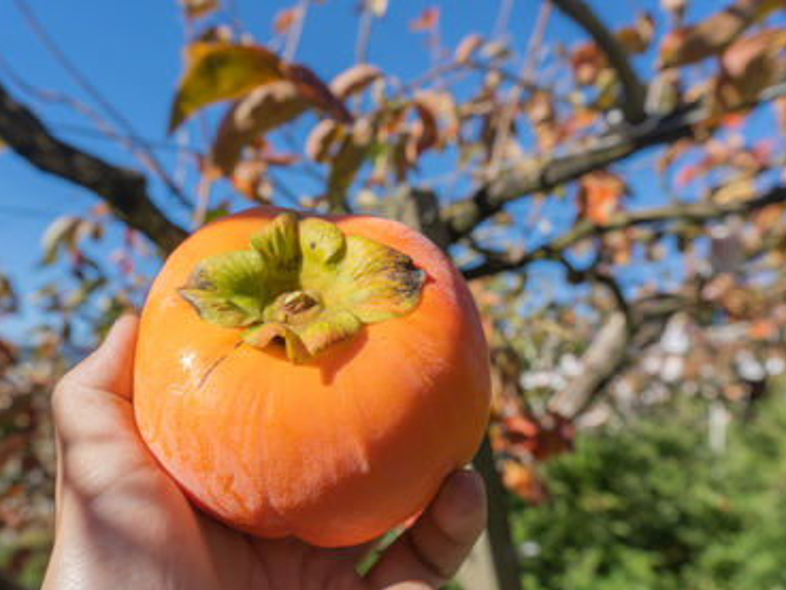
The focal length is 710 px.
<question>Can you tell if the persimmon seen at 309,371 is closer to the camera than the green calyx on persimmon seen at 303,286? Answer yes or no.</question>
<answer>yes</answer>
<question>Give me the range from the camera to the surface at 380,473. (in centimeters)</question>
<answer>16</answer>
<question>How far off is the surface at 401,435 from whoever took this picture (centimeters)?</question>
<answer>16</answer>
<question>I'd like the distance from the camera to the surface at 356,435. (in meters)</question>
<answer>0.16</answer>
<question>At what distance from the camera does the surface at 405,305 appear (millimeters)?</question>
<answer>172</answer>
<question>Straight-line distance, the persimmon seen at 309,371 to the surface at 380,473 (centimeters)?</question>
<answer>3</answer>
